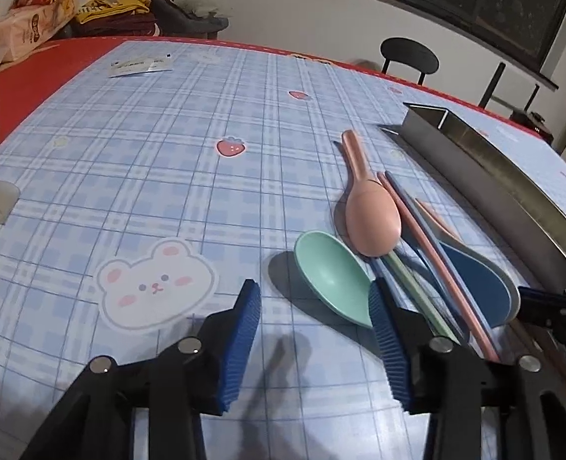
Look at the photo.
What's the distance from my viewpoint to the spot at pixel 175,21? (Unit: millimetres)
739
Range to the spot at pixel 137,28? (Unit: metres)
0.569
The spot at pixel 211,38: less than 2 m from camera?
yes
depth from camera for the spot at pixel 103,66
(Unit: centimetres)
34.2
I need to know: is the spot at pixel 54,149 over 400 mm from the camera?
no
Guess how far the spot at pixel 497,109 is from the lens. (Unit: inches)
52.2
